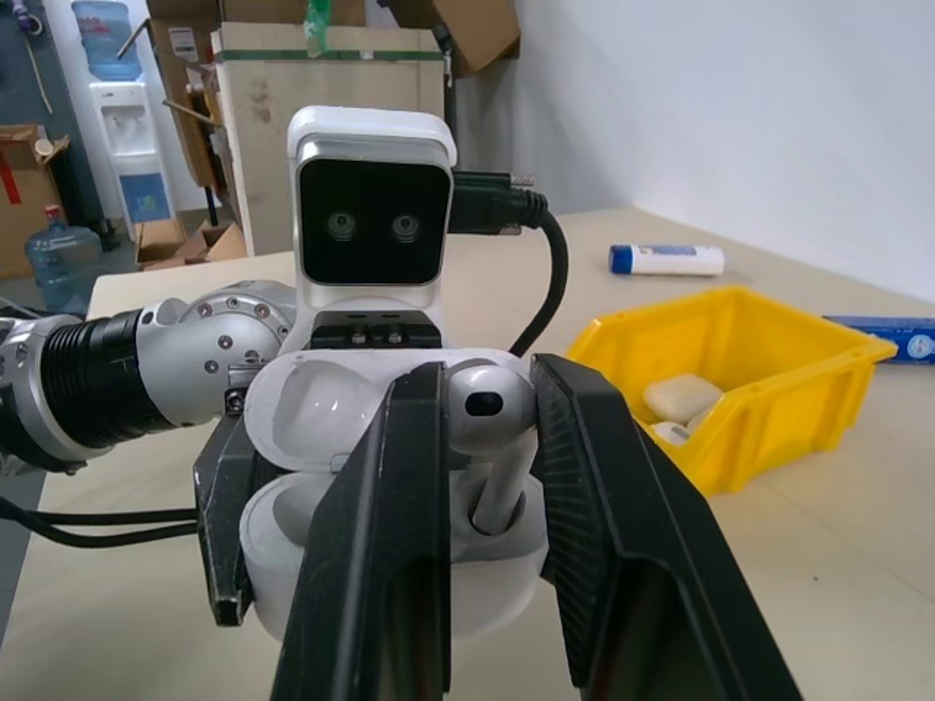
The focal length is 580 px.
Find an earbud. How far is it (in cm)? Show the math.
Location: (491, 400)
Edges: (492, 364), (492, 453)
Size in the image = 453 - 364 = 89 px
Real size: about 1.4 cm
Depth = focal length * real size / size in the image = 580 * 1.4 / 89 = 9.1 cm
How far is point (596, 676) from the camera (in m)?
0.066
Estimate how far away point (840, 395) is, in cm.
33.5
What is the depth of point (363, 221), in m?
0.151
